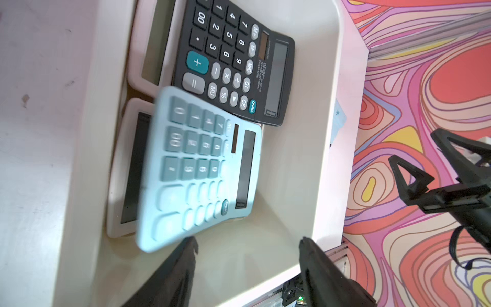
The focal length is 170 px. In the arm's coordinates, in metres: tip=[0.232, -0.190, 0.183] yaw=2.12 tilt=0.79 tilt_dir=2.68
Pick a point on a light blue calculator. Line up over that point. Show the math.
Light blue calculator: at (199, 170)
Where the gripper would land: (194, 208)
Error right in the image ~ 0.007 m
Error up in the image ~ 0.030 m
Image right, in the arm's axes = (cos(yaw), sin(yaw)) = (cos(2.12), sin(2.12)) = (-0.522, 0.853)
Image up, in the arm's axes = (-sin(yaw), cos(yaw)) = (-0.853, -0.522)
Move = error right * image right + error up * image up = 0.007 * (-0.522, 0.853) + 0.030 * (-0.853, -0.522) = (-0.029, -0.010) m
Goal = tip + move = (0.232, -0.190) + (-0.029, -0.010) = (0.203, -0.200) m
Distance to move = sqrt((-0.029)**2 + (-0.010)**2) = 0.031 m
Lined up already (within 0.02 m)? 0.031 >= 0.02, so no
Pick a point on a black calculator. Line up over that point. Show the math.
Black calculator: at (234, 58)
Where the gripper would land: (194, 208)
Error right in the image ~ 0.067 m
Error up in the image ~ 0.143 m
Image right, in the arm's axes = (cos(yaw), sin(yaw)) = (cos(2.12), sin(2.12)) = (-0.522, 0.853)
Image up, in the arm's axes = (-sin(yaw), cos(yaw)) = (-0.853, -0.522)
Move = error right * image right + error up * image up = 0.067 * (-0.522, 0.853) + 0.143 * (-0.853, -0.522) = (-0.157, -0.017) m
Goal = tip + move = (0.232, -0.190) + (-0.157, -0.017) = (0.075, -0.207) m
Distance to move = sqrt((-0.157)**2 + (-0.017)**2) = 0.158 m
Lined up already (within 0.02 m)? 0.158 >= 0.02, so no
